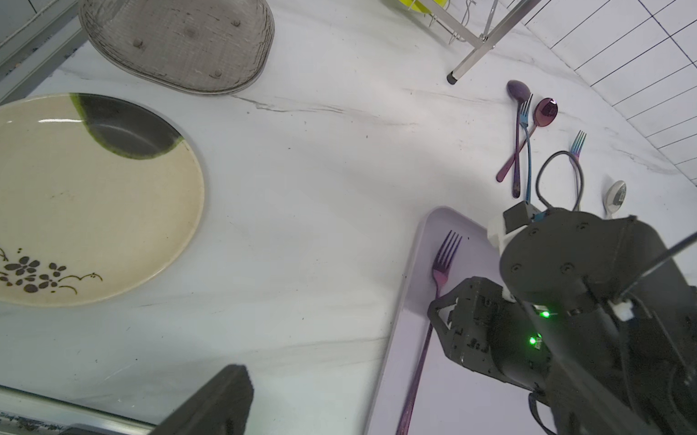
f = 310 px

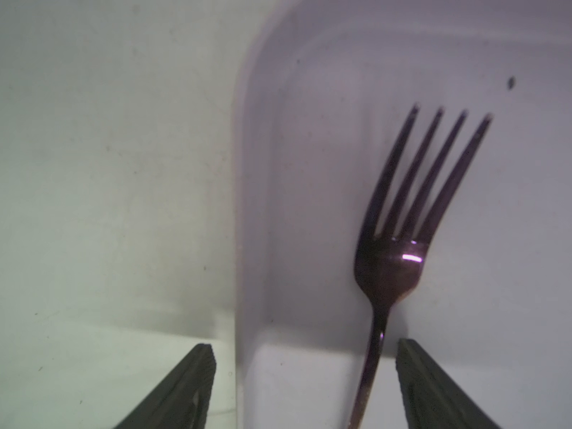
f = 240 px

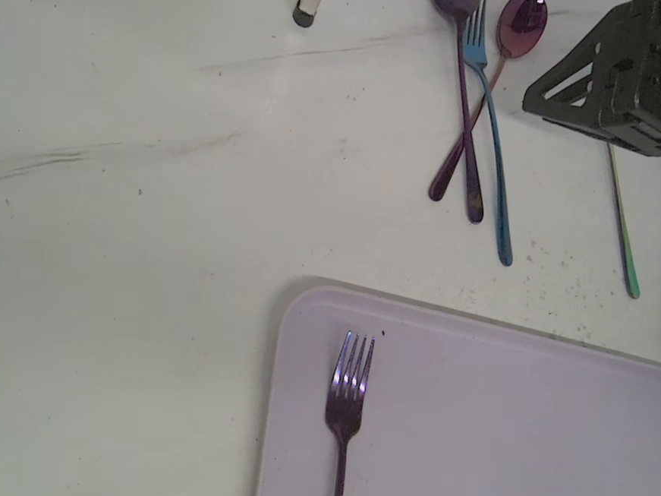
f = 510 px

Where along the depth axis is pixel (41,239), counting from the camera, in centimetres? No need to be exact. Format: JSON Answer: {"estimate_cm": 27}
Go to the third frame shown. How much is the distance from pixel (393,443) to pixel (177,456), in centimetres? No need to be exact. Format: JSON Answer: {"estimate_cm": 14}
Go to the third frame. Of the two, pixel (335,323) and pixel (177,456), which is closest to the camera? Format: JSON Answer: {"estimate": "pixel (177,456)"}
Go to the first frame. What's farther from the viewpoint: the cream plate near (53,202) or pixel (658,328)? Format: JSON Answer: {"estimate": "cream plate near (53,202)"}
